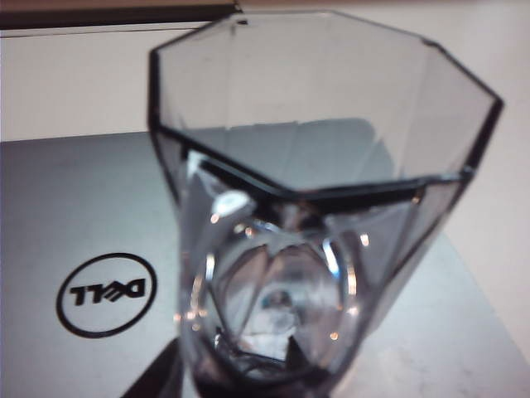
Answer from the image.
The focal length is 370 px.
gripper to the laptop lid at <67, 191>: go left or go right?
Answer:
Left, as far as I can tell.
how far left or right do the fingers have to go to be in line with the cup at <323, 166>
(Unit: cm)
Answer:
Should be 3.8 cm right.
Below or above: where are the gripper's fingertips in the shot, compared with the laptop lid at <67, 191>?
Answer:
In the shot, the gripper's fingertips are below the laptop lid at <67, 191>.
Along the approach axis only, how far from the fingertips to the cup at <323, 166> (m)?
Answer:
Close to 0.140 m.
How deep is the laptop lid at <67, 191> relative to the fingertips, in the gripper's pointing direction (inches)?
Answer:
4.3 in ahead.
